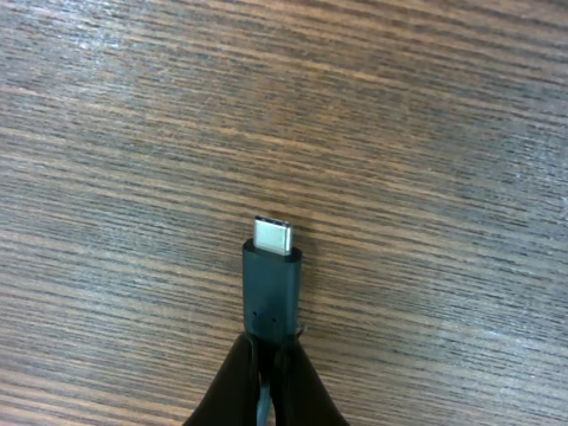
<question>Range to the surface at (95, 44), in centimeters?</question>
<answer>approx. 7.0 cm</answer>
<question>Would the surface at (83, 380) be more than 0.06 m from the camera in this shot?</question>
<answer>yes</answer>
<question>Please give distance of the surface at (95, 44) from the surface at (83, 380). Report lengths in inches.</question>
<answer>approx. 3.5 in</answer>
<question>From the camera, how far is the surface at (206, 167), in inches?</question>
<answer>approx. 3.1 in</answer>
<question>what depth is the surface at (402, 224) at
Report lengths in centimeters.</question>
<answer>approx. 8.2 cm</answer>
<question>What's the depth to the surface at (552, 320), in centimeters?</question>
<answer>approx. 9.1 cm</answer>
